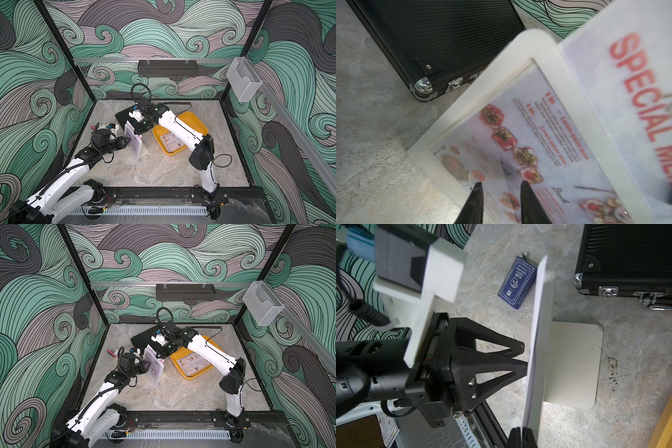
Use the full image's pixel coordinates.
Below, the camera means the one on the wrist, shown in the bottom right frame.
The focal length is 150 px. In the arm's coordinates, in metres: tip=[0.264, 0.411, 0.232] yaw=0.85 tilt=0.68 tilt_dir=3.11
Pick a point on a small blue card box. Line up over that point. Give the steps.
Small blue card box: pixel (516, 282)
Going straight down, the gripper lands at: (571, 384)
Gap right in the picture ~ -0.112 m
Gap up in the picture ~ 0.204 m
Picture right, in the arm's axes = (cos(yaw), sin(yaw)) = (cos(0.85), sin(0.85)) = (0.660, 0.751)
Picture up, in the arm's axes = (-sin(yaw), cos(yaw)) = (-0.751, 0.660)
Move = gap right * picture right + gap up * picture up = -0.112 * (0.660, 0.751) + 0.204 * (-0.751, 0.660) = (-0.227, 0.051) m
New position = tip + move = (0.264, 0.411) + (-0.227, 0.051) = (0.037, 0.462) m
Distance to move = sqrt((-0.227)**2 + 0.051**2) = 0.233 m
Lined up before moving (within 0.02 m)? 0.233 >= 0.02, so no
